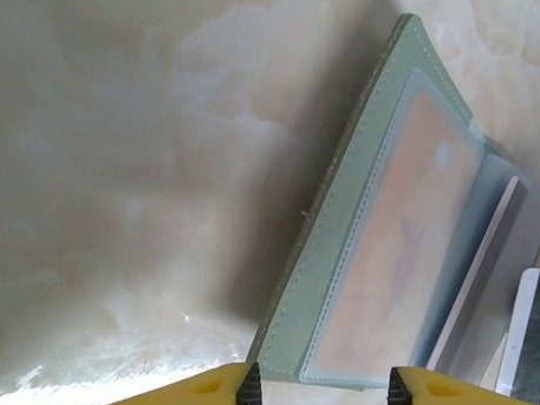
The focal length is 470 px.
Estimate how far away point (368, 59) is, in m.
0.137
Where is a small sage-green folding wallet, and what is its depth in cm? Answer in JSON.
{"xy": [391, 234], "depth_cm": 13.9}
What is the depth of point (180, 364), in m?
0.120
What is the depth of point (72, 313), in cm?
10.0
